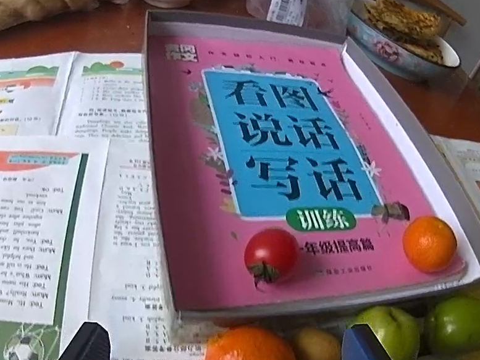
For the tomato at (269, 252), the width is 1.2 inches.
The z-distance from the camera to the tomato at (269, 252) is 7.4 inches.
